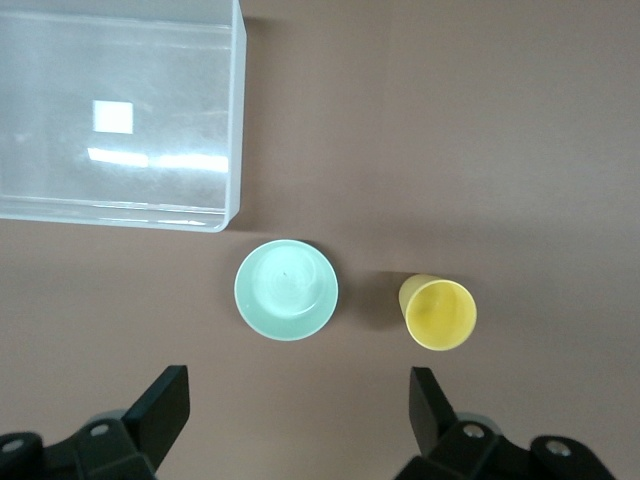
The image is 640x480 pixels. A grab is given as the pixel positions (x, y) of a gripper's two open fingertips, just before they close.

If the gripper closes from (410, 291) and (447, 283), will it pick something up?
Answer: No

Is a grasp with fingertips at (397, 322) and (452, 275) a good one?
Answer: Yes

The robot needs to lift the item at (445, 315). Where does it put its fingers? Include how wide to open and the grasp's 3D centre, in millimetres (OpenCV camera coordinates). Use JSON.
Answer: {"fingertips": [[399, 324], [451, 274]], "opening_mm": 90, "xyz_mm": [128, 70, 484]}

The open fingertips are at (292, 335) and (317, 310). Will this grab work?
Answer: No

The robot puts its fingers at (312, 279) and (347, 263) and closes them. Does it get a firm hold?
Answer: Yes

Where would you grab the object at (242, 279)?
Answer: [[291, 310], [303, 342]]

